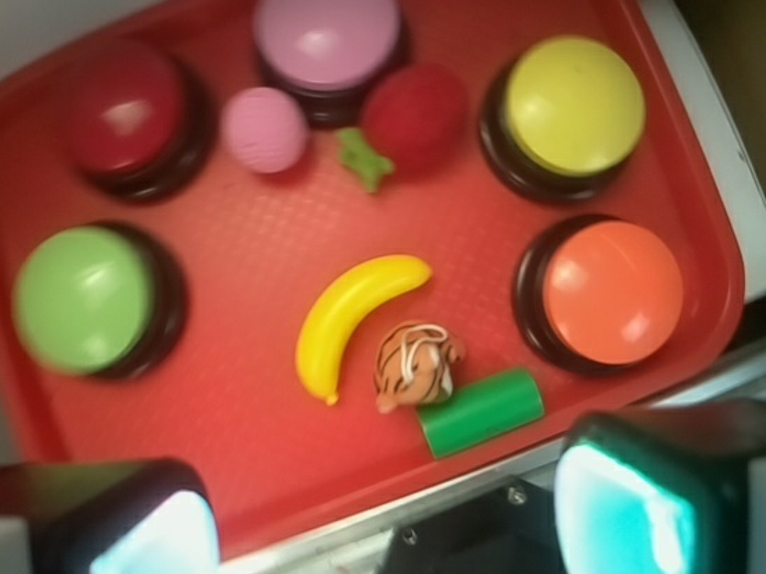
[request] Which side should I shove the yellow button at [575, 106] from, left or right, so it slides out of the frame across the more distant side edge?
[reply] Right
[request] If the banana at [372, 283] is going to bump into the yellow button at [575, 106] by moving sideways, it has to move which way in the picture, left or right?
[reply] Right
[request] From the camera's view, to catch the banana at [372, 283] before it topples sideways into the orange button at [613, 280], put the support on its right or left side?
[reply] Right
